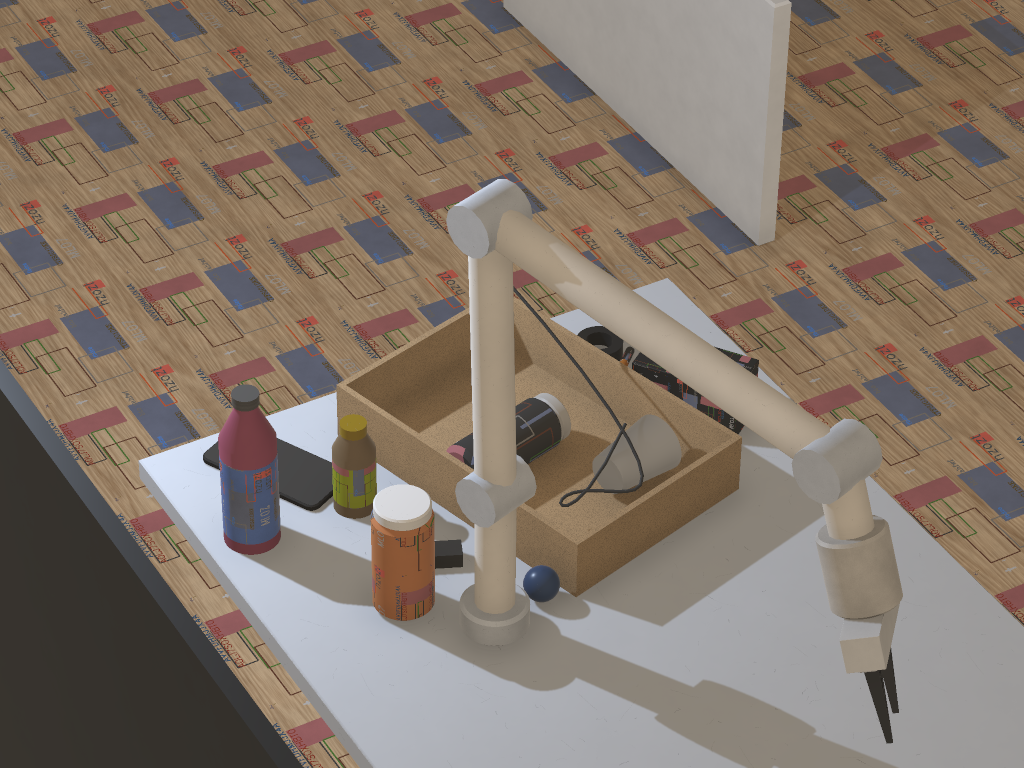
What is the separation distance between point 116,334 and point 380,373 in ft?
5.026

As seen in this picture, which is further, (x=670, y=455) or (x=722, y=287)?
(x=722, y=287)

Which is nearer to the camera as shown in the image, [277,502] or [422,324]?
[277,502]

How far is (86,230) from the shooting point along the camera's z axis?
217.50 inches

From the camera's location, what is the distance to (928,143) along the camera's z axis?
574.4cm

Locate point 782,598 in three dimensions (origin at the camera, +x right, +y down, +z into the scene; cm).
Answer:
(29.1, 23.1, 365.3)

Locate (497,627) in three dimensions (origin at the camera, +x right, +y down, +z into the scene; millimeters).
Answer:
(-15, 256, 3569)

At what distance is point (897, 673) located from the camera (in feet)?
11.690

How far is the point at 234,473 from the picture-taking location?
3.632 meters

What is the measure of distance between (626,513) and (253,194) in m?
2.087

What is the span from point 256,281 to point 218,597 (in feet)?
2.468

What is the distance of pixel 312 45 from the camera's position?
5964 millimetres

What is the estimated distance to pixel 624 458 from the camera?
3743mm

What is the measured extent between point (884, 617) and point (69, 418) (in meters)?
2.247

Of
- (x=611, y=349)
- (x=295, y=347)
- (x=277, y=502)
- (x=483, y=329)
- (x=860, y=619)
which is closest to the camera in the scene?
(x=860, y=619)

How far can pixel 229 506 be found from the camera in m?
3.668

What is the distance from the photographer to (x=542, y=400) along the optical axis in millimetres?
3818
